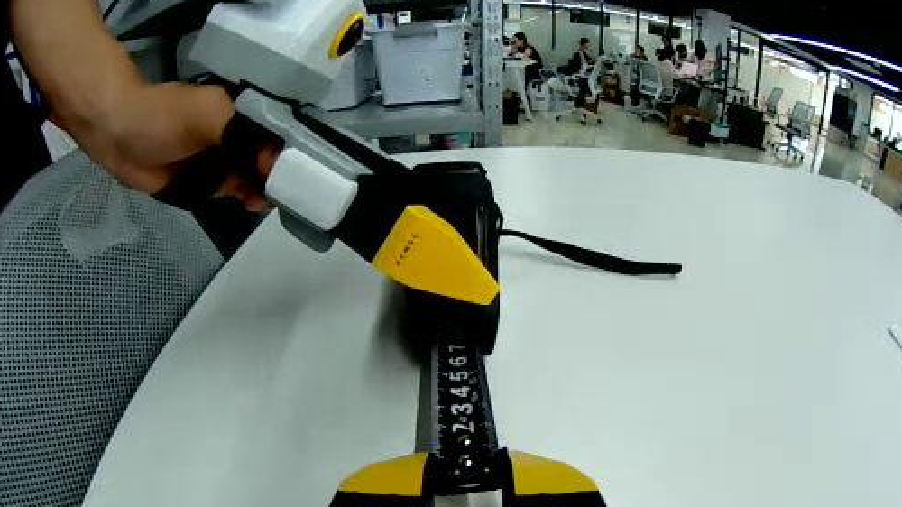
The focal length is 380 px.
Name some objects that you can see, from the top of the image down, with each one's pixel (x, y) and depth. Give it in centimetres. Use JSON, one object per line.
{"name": "clear plastic storage box", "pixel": [417, 62], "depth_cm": 100.8}
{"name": "office chair", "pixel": [650, 80], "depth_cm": 421.1}
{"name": "clear plastic storage box", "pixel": [356, 80], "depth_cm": 109.1}
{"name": "brown cardboard box", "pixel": [681, 116], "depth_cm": 379.8}
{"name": "gray metal shelf", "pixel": [372, 119], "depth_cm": 96.8}

